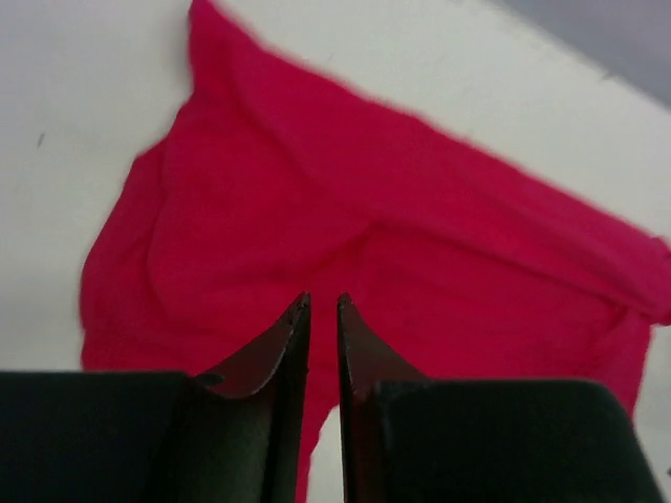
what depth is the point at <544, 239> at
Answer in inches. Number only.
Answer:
18.2
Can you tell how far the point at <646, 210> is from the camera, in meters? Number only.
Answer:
0.550
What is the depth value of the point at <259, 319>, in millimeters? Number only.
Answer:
343
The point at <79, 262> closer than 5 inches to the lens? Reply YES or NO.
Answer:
NO
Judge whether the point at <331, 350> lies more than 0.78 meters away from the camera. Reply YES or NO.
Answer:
NO
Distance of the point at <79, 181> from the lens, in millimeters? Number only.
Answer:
312
